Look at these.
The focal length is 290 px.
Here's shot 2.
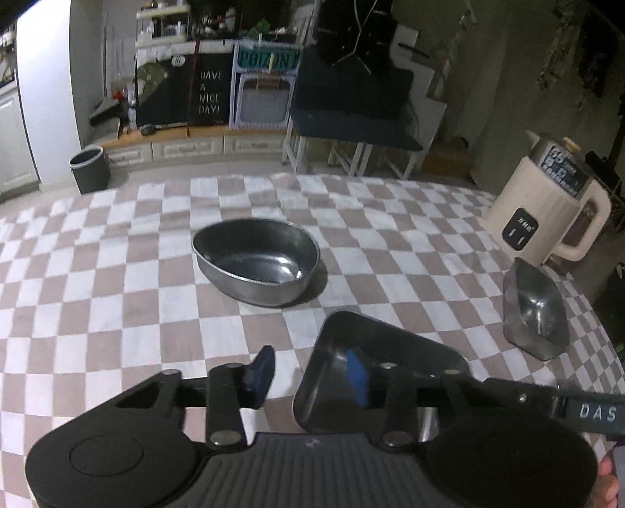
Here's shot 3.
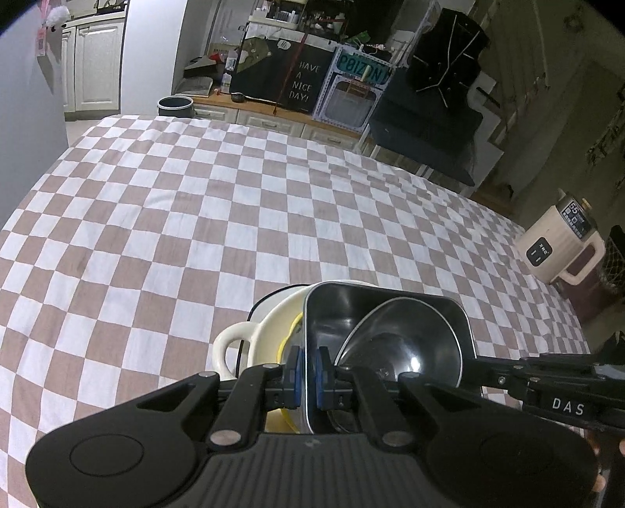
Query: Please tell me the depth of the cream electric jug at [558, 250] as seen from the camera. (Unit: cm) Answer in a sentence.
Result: Looking through the camera, the cream electric jug at [558, 250] is about 50 centimeters away.
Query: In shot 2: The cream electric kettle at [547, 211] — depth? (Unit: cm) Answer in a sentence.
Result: The depth of the cream electric kettle at [547, 211] is 34 centimeters.
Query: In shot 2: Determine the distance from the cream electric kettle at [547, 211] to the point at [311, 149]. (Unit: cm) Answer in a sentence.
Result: The point at [311, 149] lies at a distance from the cream electric kettle at [547, 211] of about 174 centimeters.
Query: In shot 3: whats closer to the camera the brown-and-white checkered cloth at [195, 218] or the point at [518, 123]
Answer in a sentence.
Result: For the brown-and-white checkered cloth at [195, 218] versus the point at [518, 123], closer to the camera is the brown-and-white checkered cloth at [195, 218].
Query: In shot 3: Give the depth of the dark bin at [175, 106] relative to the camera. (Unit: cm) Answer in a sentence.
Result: The distance between the lens and the dark bin at [175, 106] is 151 centimeters.
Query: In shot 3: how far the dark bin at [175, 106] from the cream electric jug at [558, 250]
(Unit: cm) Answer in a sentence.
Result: The vector from the dark bin at [175, 106] to the cream electric jug at [558, 250] has a length of 211 centimeters.
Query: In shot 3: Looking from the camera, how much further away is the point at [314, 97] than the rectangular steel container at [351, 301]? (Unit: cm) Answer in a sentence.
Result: The point at [314, 97] is farther from the camera than the rectangular steel container at [351, 301] by 153 centimeters.
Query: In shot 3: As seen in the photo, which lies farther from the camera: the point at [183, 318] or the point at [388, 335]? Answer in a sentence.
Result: Between the point at [183, 318] and the point at [388, 335], the one lying at greater depth is the point at [183, 318].
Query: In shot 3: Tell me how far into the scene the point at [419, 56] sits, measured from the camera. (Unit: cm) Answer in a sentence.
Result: The picture puts the point at [419, 56] at a depth of 135 centimeters.
